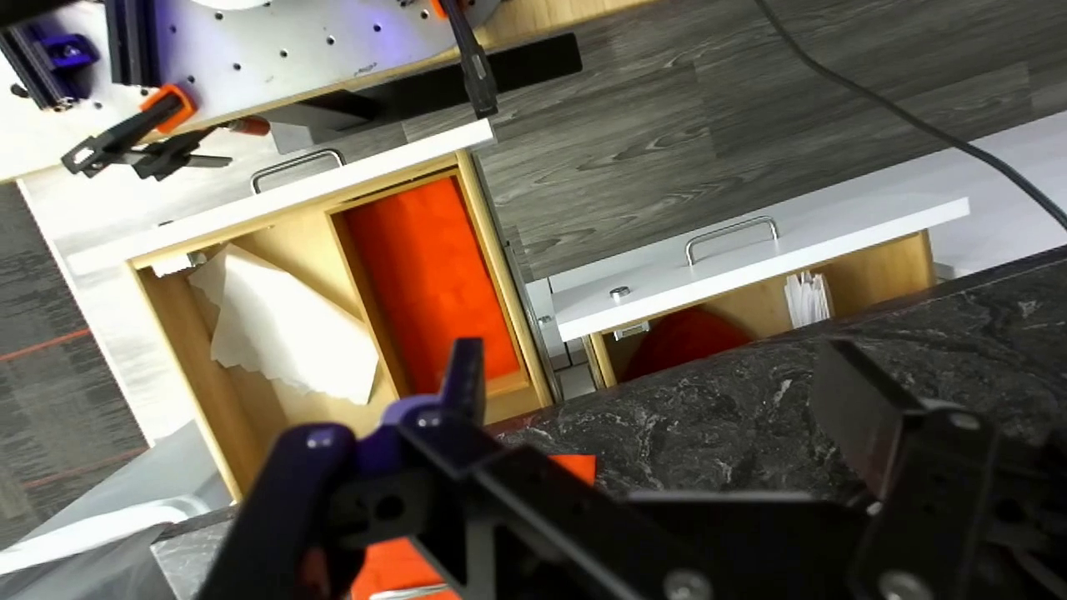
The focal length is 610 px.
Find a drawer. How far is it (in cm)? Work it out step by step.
Pixel: (357, 236)
Opposite edges: (183, 373), (507, 265)
Size in pixels = sqrt((507 - 183)^2 + (373 - 265)^2) = 342 px
Real size: about 39.0 cm
Distance from the camera = focal length * real size / size in pixels = 610 * 39.0 / 342 = 69.6 cm
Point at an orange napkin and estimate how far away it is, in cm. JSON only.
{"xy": [398, 569], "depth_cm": 64.0}
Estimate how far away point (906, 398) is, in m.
0.127
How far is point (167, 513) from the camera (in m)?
0.867
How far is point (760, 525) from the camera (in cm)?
9.1
